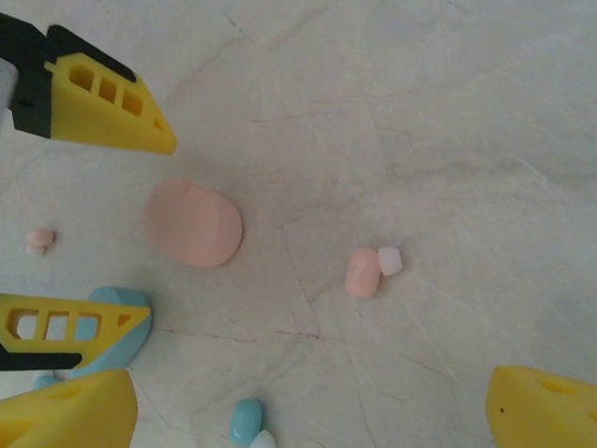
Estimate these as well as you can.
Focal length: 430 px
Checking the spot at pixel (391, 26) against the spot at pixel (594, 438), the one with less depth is the spot at pixel (594, 438).
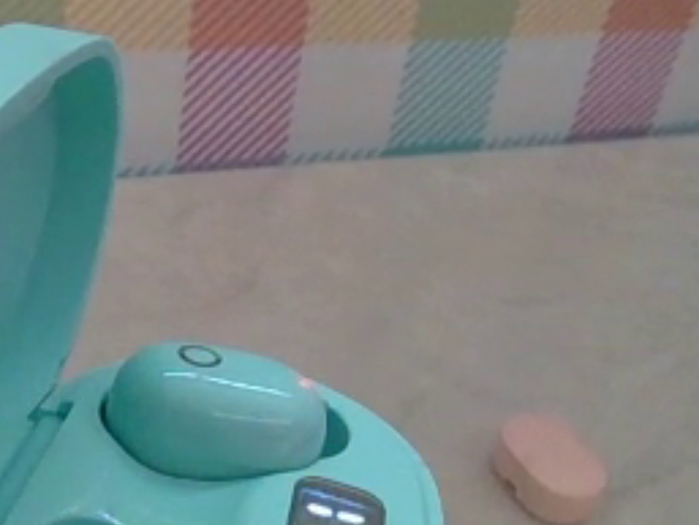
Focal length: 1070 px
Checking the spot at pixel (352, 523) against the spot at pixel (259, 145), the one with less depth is the spot at pixel (352, 523).
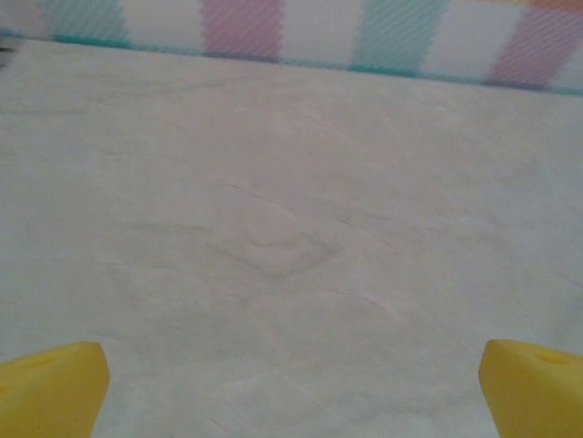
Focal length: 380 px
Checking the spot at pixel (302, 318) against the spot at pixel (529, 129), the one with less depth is the spot at pixel (302, 318).
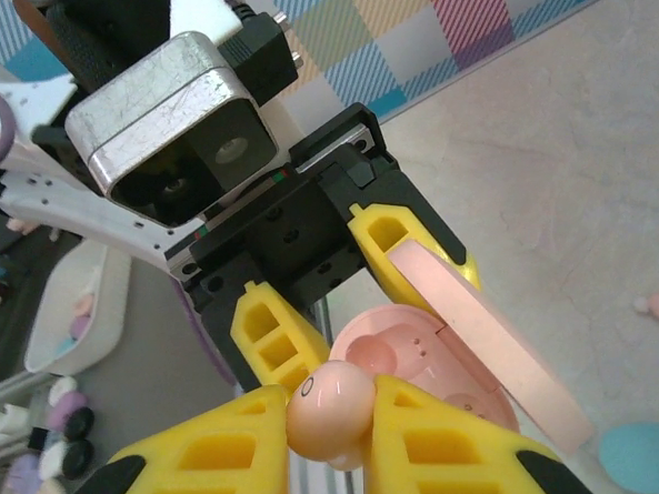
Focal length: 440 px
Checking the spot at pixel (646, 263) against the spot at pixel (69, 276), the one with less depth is the spot at pixel (646, 263).
